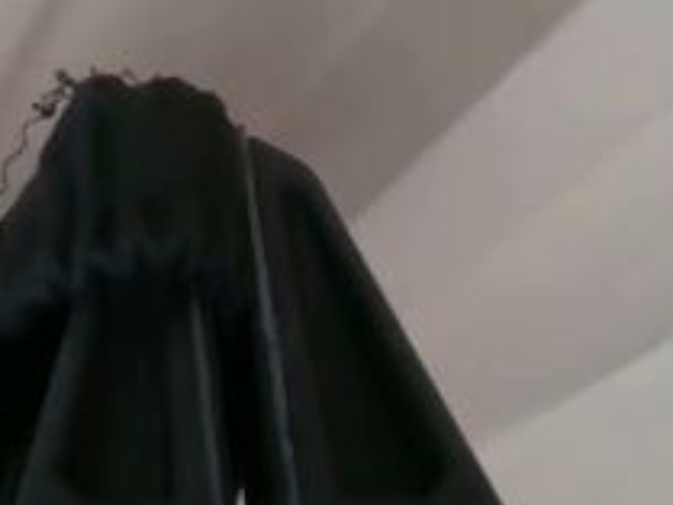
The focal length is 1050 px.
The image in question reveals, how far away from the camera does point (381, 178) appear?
64.9cm

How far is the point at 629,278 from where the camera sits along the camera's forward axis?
0.64 m

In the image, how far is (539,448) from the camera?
76.8 centimetres

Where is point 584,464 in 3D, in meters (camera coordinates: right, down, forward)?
(0.163, 0.144, 0.764)

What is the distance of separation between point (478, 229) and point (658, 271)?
0.10m

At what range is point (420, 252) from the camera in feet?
2.23

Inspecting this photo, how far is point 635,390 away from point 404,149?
215 mm

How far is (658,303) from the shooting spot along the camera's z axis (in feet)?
2.12

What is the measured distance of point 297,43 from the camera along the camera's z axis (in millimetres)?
614

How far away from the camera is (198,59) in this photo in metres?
0.64

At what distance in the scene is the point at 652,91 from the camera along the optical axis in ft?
1.83

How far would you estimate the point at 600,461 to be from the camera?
0.76 meters

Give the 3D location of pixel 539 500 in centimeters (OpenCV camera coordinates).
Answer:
(14.0, 17.8, 80.4)

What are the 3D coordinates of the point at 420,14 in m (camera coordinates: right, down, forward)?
(0.042, -0.128, 0.576)
